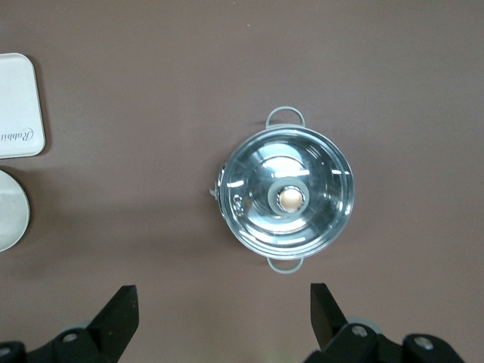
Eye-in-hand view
vertical TCP jog to the steel pot at (283, 192) in wrist frame = Up 0.9 cm.
the steel pot at (283, 192) sideways correction = Right 7.6 cm.
range to the steel pot at (283, 192) = 46.9 cm.
